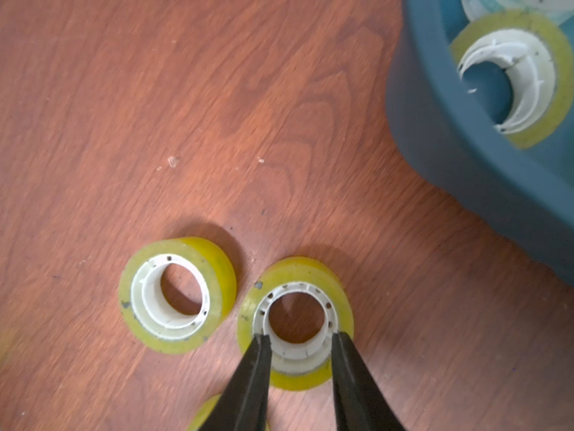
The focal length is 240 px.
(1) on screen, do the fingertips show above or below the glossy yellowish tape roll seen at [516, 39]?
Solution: below
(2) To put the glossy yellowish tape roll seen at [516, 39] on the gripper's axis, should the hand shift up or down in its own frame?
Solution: up
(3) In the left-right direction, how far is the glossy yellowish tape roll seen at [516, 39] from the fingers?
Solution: 8.0 cm to the right
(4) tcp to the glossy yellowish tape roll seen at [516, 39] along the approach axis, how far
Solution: 4.8 cm
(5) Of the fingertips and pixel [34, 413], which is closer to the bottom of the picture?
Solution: pixel [34, 413]
